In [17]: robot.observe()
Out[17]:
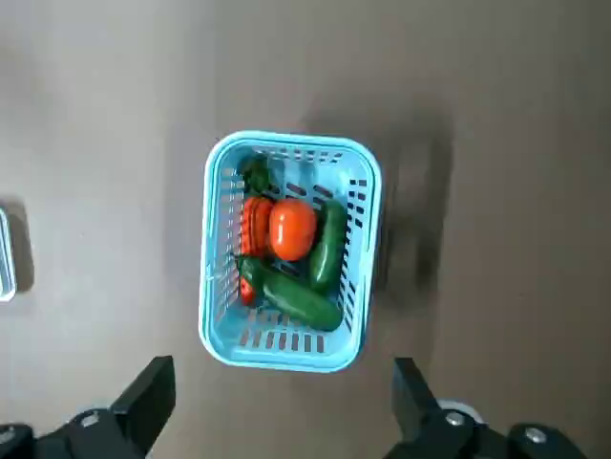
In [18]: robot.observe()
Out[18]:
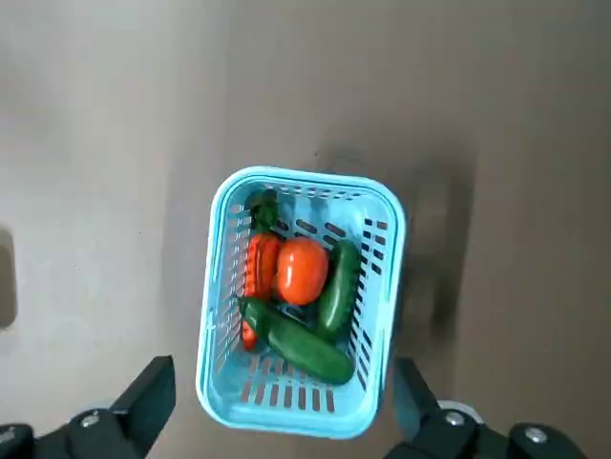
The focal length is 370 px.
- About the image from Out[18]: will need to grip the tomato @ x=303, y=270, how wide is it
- Something like 6.6 cm.
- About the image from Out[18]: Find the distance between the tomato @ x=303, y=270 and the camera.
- 46.1 cm, roughly.
